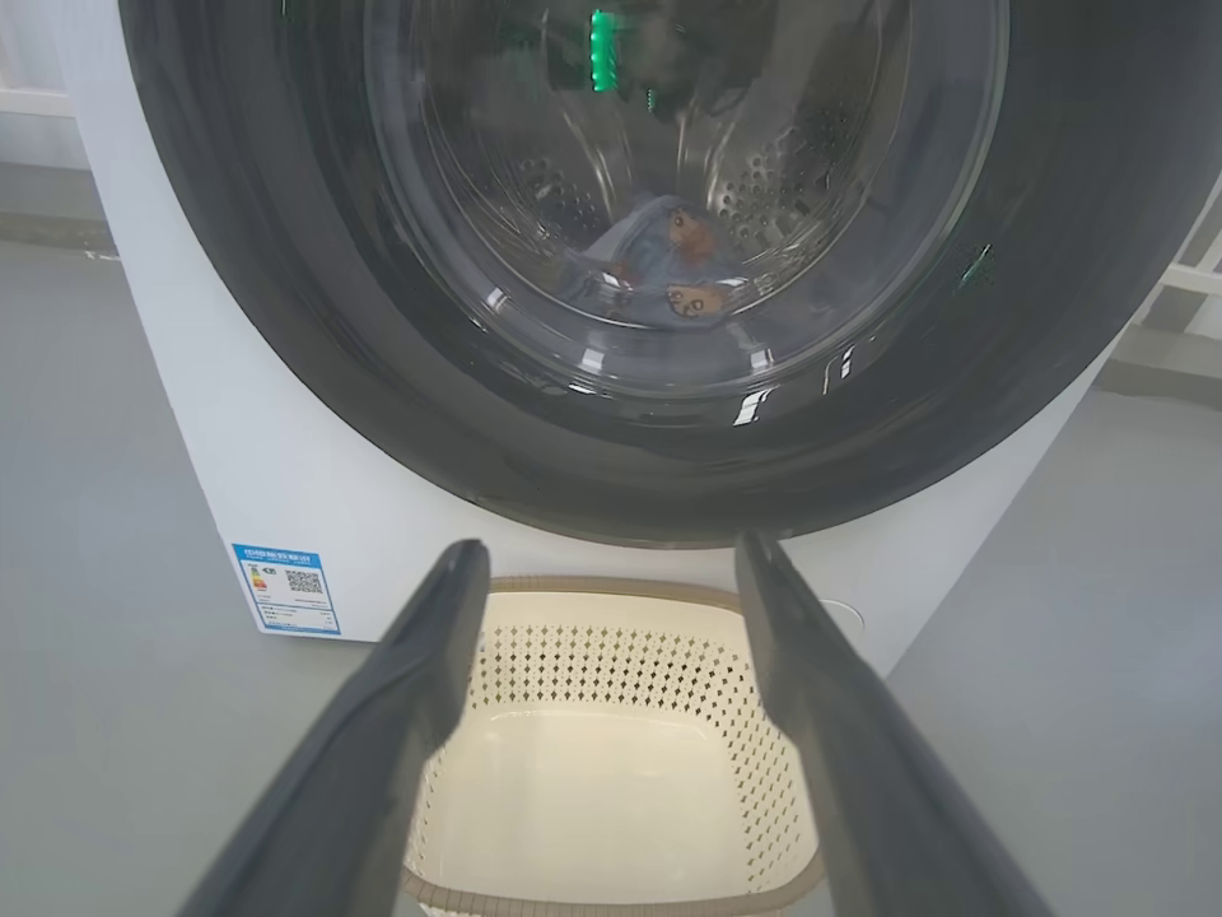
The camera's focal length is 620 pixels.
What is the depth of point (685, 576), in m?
0.480
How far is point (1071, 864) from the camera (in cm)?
47.1
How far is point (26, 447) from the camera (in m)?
0.674
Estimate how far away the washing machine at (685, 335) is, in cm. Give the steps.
True span ≈ 52.9 cm
Endpoints: (148, 335), (1115, 335)
Span in the image = 1115 − 148 = 967 px
Distance from the camera = focal length × true span ÷ span in the image = 620 × 52.9 ÷ 967 = 33.9 cm
